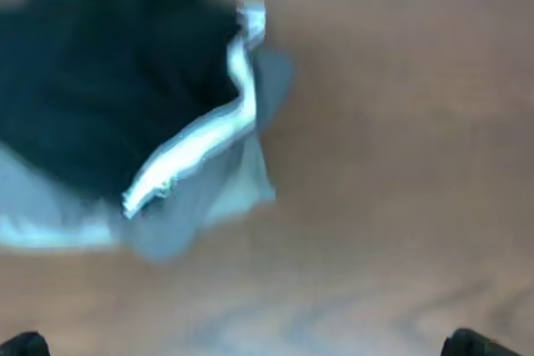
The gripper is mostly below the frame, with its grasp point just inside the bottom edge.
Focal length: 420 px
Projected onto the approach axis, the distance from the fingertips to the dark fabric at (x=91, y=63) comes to 23.8 cm.
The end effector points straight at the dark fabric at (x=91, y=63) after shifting 11.0 cm left and 3.2 cm up.
